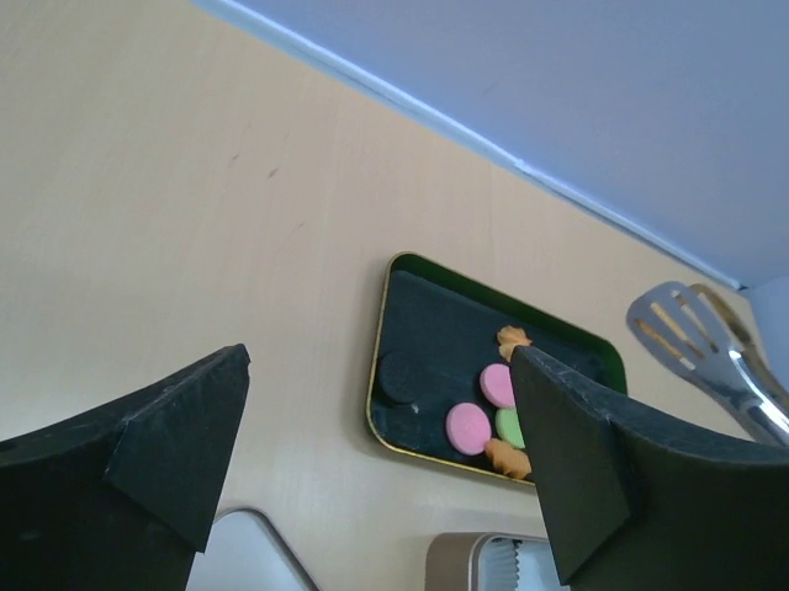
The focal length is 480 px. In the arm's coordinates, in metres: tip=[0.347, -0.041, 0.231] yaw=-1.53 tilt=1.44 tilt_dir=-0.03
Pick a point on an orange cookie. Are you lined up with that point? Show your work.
Orange cookie: pixel (511, 461)
Spot straight below the gripper: (220, 474)
Offset right in the picture ~ 0.226 m
Offset up in the picture ~ 0.028 m
Picture right, in the arm's axes = (cos(yaw), sin(yaw)) = (cos(-1.53), sin(-1.53)) = (0.041, -0.999)
Picture up, in the arm's axes = (-sin(yaw), cos(yaw)) = (0.999, 0.041)
Move = offset right * picture right + offset up * picture up = 0.226 * (0.041, -0.999) + 0.028 * (0.999, 0.041) = (0.037, -0.225) m
Goal = tip + move = (0.347, -0.041) + (0.037, -0.225) = (0.384, -0.266) m
Length of the move = sqrt(0.037**2 + (-0.225)**2) = 0.228 m
Lined up (within 0.02 m)? 0.228 >= 0.02, so no
